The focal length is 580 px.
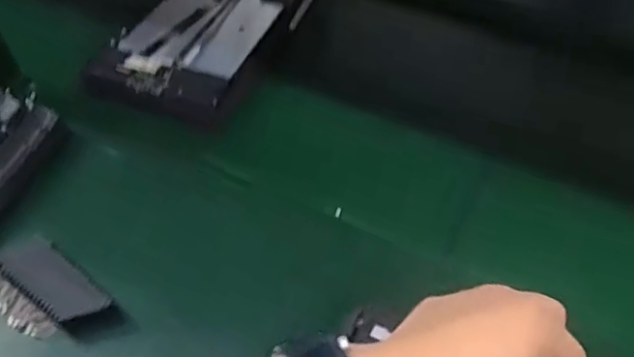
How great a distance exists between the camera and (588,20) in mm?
911

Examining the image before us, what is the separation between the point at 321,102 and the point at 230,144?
110 millimetres

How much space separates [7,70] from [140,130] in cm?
14.4

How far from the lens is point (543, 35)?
36.92 inches

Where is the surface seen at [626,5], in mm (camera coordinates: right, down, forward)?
(466, -261, 882)

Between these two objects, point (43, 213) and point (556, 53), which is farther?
point (556, 53)

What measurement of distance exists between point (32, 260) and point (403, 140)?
1.250 feet

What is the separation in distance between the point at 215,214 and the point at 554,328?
0.288m

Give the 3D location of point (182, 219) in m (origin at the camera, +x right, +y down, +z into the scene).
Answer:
(-0.114, 0.034, 0.487)

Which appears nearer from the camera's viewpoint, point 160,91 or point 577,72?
point 160,91

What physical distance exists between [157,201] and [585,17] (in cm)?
74.6

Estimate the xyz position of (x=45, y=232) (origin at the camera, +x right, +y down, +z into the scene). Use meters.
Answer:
(-0.207, 0.041, 0.436)

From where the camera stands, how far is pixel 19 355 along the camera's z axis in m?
0.389

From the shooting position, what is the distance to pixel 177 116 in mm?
520

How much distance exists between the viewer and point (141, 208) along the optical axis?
18.75 inches

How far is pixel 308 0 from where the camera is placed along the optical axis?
619 mm

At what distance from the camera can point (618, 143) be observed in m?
0.977

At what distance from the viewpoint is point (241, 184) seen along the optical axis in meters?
0.518

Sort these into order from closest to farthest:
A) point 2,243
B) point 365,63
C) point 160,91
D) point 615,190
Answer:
point 2,243 → point 160,91 → point 365,63 → point 615,190

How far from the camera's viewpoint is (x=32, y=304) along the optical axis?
40.2cm

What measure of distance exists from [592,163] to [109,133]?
2.681 feet

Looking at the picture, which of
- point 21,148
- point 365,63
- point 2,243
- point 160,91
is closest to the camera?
point 2,243
